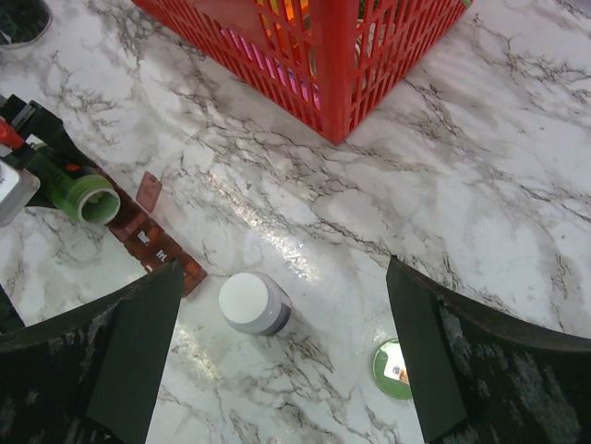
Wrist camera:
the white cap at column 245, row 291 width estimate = 38 millimeters
